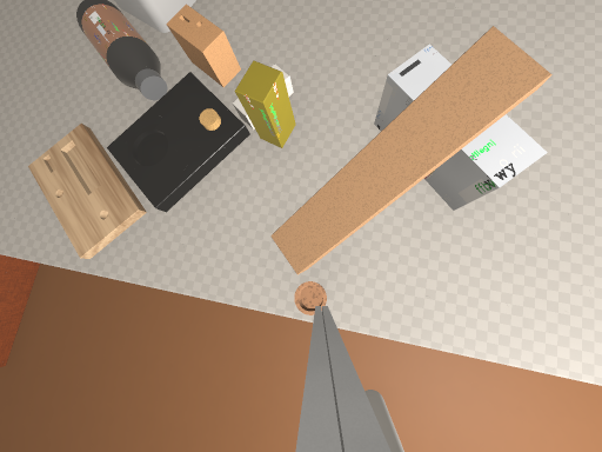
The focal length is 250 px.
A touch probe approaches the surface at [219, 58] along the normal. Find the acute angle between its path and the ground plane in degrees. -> 0
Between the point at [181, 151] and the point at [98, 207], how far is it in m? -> 0.119
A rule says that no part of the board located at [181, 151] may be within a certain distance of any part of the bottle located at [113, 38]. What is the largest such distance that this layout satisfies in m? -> 0.005
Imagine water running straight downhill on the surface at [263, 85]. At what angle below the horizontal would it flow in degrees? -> 1
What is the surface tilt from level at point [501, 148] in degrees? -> 0
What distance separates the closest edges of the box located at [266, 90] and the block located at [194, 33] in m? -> 0.077
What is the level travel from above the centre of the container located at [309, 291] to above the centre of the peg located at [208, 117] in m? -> 0.221
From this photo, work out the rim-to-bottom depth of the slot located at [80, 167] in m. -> 0.008
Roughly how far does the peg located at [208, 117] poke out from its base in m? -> 0.009
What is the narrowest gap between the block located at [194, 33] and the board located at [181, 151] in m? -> 0.015
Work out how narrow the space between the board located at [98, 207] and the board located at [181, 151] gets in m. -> 0.012
